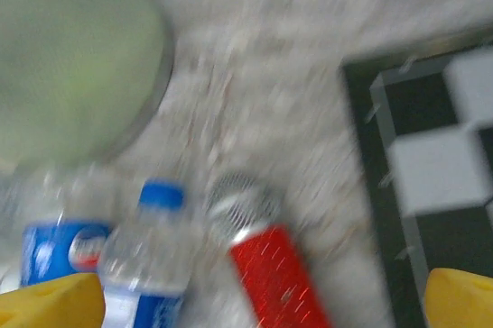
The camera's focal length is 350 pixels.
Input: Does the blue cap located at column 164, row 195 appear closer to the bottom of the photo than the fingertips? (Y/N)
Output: N.
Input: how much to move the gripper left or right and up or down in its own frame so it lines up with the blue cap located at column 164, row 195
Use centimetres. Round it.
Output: Aligning the claw with the blue cap located at column 164, row 195 in the gripper's frame takes 7 centimetres to the left and 6 centimetres down.
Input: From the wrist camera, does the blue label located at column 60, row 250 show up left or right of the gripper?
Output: Left for the blue label located at column 60, row 250.
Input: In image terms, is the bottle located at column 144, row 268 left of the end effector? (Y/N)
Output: Y
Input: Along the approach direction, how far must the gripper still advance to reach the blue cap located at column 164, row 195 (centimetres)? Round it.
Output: The blue cap located at column 164, row 195 is 14 centimetres ahead.
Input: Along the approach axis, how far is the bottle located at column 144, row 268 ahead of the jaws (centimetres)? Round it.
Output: 10 centimetres more.
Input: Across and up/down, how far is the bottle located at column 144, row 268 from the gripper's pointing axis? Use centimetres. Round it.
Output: To line the gripper up with the bottle located at column 144, row 268 in its own frame, it should move 7 centimetres to the left and 9 centimetres down.
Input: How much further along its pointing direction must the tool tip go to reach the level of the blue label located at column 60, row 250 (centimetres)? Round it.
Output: Around 11 centimetres to go.
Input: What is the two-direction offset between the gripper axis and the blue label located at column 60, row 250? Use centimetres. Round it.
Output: Shift 13 centimetres to the left and 8 centimetres down.
